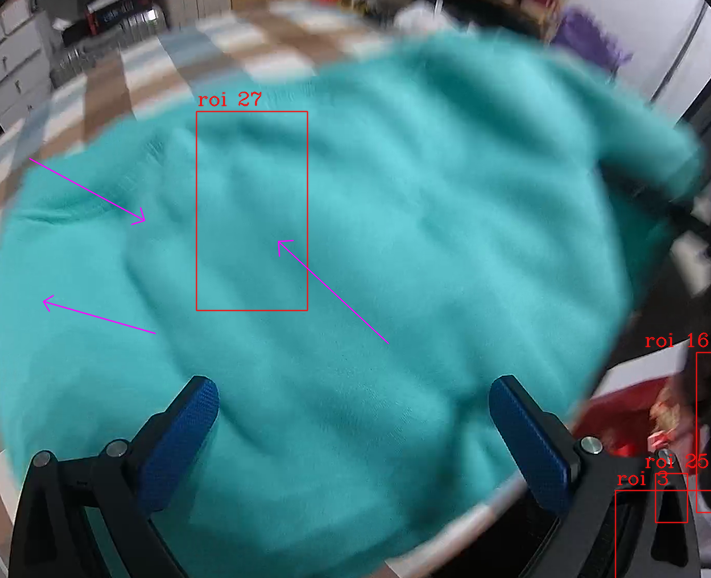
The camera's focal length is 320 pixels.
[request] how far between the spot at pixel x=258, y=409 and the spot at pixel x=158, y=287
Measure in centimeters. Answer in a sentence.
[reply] That's roughly 6.2 centimeters.
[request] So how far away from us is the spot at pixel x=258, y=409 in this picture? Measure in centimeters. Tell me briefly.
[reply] Roughly 10.4 centimeters from the viewpoint.
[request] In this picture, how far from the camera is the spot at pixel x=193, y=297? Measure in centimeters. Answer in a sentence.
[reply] The camera is 11.1 centimeters from the spot at pixel x=193, y=297.
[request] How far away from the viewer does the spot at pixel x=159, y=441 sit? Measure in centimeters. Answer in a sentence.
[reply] The camera is 6.7 centimeters from the spot at pixel x=159, y=441.
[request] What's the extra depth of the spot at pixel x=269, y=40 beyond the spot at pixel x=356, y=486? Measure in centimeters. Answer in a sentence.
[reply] It's 16.4 centimeters deeper.
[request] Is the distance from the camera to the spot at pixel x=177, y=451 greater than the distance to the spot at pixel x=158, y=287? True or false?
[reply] False.
